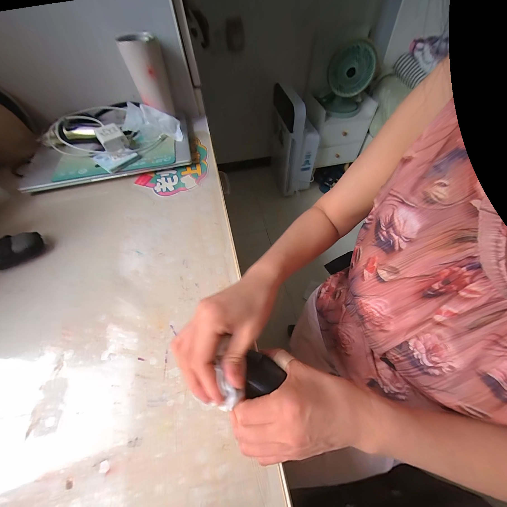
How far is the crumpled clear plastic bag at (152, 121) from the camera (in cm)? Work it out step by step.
Edge pixels: (123, 125), (183, 137)
Real size ≈ 14.9 cm
Apparent size = √((183 − 123)² + (137 − 125)²) = 61 px
Focal length ≈ 210 px
Distance = focal length × real size ÷ apparent size = 210 × 14.9 ÷ 61 = 51.3 cm
